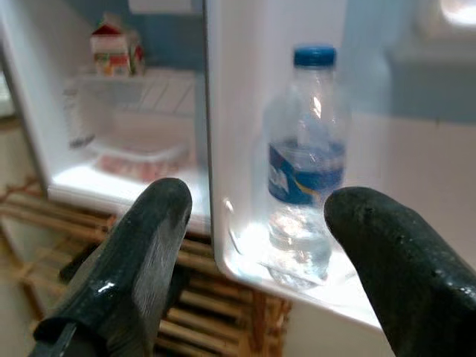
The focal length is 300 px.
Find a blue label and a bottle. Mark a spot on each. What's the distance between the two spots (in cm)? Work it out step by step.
Blue label: at (294, 186), depth ≈ 23.2 cm
Bottle: at (306, 119), depth ≈ 21.6 cm
Gap in the image plane ≈ 4.9 cm
Depth gap = 23.2 - 21.6 = 1.6 cm
Total distance = sqrt(gap in the image plane^2 + depth gap^2) = sqrt(4.9^2 + 1.6^2) = 5.2 cm
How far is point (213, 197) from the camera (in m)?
0.28
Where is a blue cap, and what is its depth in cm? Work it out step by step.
Location: (308, 56)
Edge pixels: (294, 56), (335, 56)
Size in pixels = 335 - 294 = 41 px
Real size ≈ 2.6 cm
Depth = focal length * real size / size in pixels = 300 * 2.6 / 41 = 19.0 cm
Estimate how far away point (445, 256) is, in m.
0.06
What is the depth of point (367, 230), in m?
0.08
